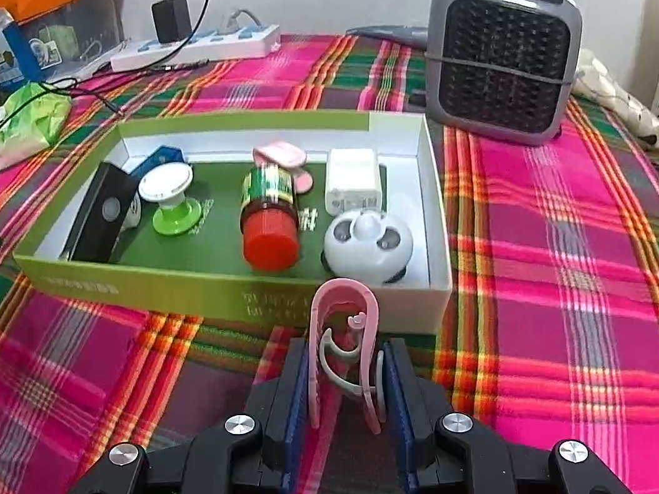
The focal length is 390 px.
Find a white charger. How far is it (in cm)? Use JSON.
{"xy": [355, 179], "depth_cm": 22.0}
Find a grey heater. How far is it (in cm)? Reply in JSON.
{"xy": [502, 60], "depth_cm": 23.8}
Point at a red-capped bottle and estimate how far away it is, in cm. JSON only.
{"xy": [271, 210], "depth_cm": 18.8}
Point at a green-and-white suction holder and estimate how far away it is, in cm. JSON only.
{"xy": [171, 197], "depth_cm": 19.7}
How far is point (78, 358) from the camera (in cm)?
16.3
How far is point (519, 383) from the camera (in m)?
0.155
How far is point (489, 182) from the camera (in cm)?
25.0
